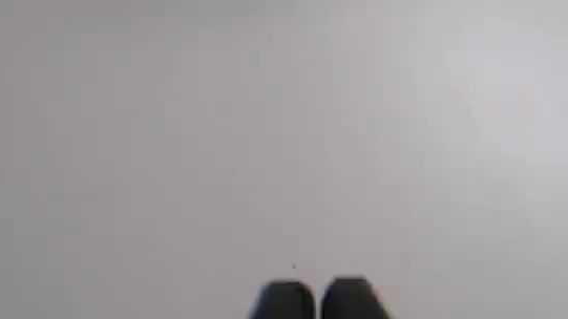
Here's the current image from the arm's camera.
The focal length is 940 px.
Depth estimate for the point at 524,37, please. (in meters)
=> Maybe 0.274 m.
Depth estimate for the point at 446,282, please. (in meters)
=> Maybe 0.266 m.
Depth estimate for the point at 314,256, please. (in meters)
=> Maybe 0.269 m.
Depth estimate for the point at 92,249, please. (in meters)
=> Maybe 0.273 m.
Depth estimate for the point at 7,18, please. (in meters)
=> Maybe 0.285 m.
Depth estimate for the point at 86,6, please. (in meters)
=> Maybe 0.283 m.
